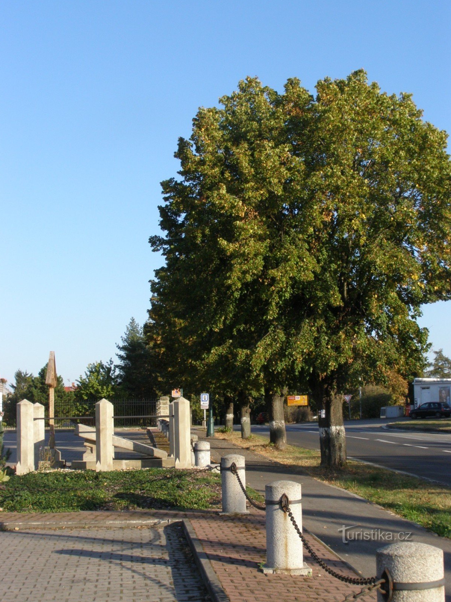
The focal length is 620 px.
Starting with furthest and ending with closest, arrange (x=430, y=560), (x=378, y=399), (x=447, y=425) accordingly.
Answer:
(x=378, y=399) → (x=447, y=425) → (x=430, y=560)

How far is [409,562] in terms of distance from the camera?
11.8 feet

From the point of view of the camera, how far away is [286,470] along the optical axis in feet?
52.7

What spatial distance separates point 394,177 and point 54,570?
11.1m

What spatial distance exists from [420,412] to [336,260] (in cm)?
4303

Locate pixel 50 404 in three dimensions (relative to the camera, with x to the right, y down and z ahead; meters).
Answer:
(-5.15, 3.05, 18.17)

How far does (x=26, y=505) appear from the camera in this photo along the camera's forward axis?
1052cm

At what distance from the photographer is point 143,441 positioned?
98.9ft

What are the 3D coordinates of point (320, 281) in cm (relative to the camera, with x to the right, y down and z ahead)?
(217, -45, 1409)

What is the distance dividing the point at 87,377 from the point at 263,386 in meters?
33.1

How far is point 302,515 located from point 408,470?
7890 millimetres

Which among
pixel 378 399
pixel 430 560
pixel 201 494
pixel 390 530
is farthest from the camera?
pixel 378 399

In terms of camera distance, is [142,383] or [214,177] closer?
[214,177]

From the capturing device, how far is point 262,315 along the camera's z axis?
1542 centimetres

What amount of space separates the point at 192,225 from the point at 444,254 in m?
6.16

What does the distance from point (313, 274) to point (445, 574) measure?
27.2 feet

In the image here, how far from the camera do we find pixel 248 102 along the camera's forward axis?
1753 cm

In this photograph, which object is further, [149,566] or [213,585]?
[149,566]

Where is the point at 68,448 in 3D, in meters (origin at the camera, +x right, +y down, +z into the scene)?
(-6.87, 6.44, 27.00)

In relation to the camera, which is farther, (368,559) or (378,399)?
(378,399)

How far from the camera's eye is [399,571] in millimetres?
3608

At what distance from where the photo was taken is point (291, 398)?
239ft

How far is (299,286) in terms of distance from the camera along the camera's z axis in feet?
46.5
